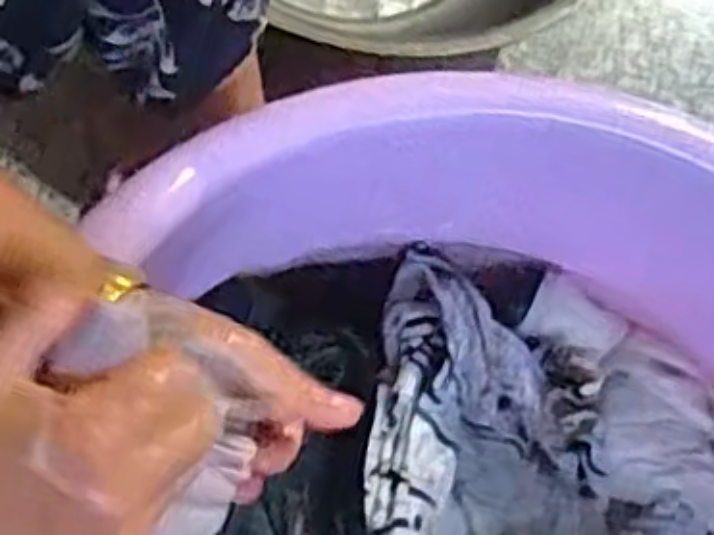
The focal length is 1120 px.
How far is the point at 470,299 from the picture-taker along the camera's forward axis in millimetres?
672

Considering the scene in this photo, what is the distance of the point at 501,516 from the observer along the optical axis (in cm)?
69.2

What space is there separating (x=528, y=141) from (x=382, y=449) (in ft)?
0.633

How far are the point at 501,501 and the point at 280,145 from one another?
27.5 cm

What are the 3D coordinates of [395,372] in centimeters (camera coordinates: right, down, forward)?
(2.2, 6.1, 66.0)

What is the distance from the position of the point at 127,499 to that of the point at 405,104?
0.923 ft

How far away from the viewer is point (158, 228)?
1.786ft

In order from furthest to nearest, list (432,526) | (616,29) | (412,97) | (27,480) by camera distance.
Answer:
(616,29), (432,526), (412,97), (27,480)

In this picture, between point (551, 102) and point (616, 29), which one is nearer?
point (551, 102)

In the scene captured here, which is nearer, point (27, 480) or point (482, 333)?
point (27, 480)

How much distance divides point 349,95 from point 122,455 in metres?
0.268

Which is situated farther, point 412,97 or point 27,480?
point 412,97

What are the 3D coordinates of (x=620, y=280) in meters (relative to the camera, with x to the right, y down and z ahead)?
(0.159, 0.007, 0.692)

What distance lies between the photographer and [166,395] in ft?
1.195

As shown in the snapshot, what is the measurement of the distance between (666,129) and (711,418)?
0.671 feet

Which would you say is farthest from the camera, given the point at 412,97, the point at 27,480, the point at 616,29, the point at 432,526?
the point at 616,29

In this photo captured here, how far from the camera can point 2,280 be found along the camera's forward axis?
0.389 metres

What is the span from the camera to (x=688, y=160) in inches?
23.47

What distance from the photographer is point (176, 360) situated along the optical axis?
369mm

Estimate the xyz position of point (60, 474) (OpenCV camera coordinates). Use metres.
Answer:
(-0.092, 0.064, 0.343)

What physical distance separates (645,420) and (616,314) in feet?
0.218

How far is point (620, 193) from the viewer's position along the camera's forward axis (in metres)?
0.619

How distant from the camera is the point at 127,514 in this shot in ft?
1.180
